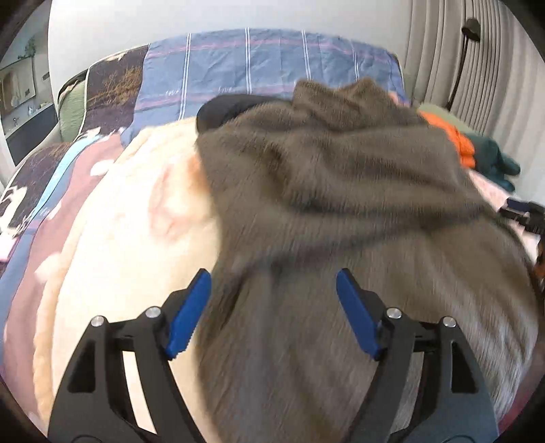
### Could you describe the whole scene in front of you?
I'm looking at what appears to be a bed, with a large dark grey-brown piece of soft fabric lying over a pale covering and my two blue-tipped fingers at the bottom of the view. Blue plaid fabric is at the back, colourful striped fabric is on the left, and orange and dark green items are on the right. Behind it all are a pale wall and a light curtain, and part of another dark gripper shows at the right edge.

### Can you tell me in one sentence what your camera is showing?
My camera shows a large, dark grey-brown piece of soft fabric spread over a pale bed covering, with my blue-tipped gripper fingers in front of it.

### Which one's nearer, the spot at x=340, y=386 or the blue plaid cover at pixel x=255, y=68?
The spot at x=340, y=386.

### Range to the brown fleece garment at pixel x=341, y=222 (cm)?
18.8cm.

### How far does the pale cream-and-pink blanket at pixel x=129, y=239 lie from the point of view of this shot (cm)?
22.1cm.

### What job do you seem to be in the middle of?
Probably folding or arranging a garment.

### Checking: how far is the blue plaid cover at pixel x=255, y=68 from the pale cream-and-pink blanket at pixel x=129, y=239 (cm)?
99.3cm.

